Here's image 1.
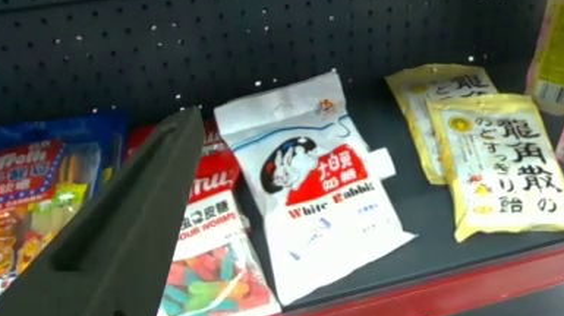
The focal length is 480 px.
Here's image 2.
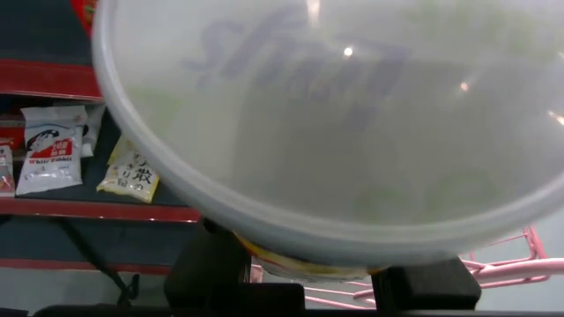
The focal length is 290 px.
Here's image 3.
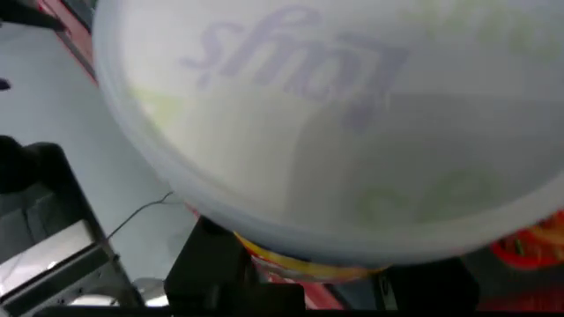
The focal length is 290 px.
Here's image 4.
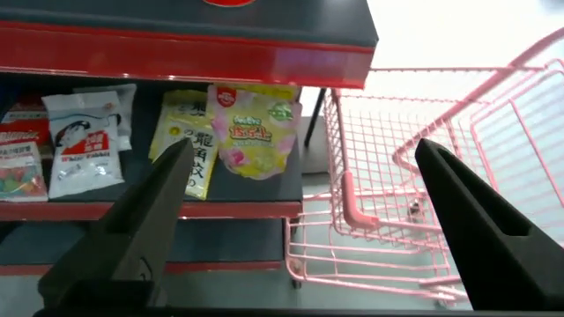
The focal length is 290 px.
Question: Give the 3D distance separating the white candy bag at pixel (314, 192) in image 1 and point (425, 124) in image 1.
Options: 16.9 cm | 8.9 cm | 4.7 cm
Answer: 16.9 cm

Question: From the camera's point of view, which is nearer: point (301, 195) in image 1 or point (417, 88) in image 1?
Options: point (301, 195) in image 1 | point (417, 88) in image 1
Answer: point (301, 195) in image 1

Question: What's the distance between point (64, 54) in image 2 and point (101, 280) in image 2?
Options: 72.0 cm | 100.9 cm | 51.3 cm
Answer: 100.9 cm

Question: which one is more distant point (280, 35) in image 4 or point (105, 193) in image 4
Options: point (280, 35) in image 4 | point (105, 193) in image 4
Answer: point (105, 193) in image 4

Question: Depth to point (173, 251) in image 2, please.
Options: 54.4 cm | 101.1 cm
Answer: 101.1 cm

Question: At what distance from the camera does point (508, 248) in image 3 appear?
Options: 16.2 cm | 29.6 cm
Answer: 29.6 cm

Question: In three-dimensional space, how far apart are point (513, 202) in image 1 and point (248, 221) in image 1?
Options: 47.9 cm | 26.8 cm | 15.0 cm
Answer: 26.8 cm

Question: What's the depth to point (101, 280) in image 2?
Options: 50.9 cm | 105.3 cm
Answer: 105.3 cm

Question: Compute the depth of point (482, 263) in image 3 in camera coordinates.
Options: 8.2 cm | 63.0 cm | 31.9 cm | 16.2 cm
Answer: 31.9 cm

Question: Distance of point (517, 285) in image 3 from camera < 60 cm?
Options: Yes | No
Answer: Yes

